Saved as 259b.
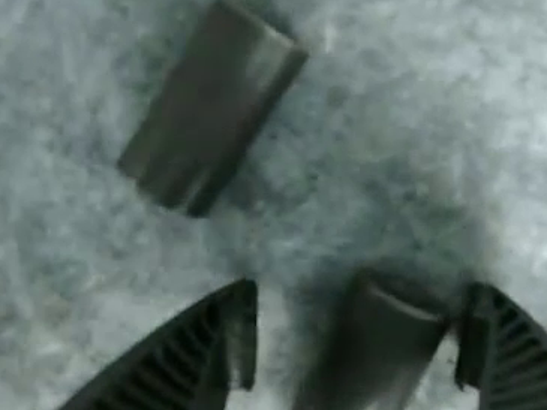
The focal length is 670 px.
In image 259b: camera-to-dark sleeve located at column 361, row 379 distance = 10.8 centimetres.
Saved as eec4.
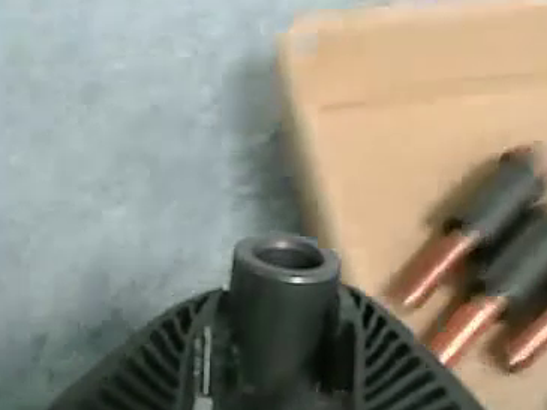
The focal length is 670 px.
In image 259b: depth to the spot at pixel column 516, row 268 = 11.3 centimetres.
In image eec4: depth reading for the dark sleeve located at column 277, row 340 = 11.6 centimetres.
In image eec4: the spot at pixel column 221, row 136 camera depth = 24.3 centimetres.
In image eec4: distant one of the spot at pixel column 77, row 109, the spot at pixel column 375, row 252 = The spot at pixel column 77, row 109.
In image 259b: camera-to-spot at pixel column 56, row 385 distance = 12.9 centimetres.
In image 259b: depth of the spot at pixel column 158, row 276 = 12.3 centimetres.
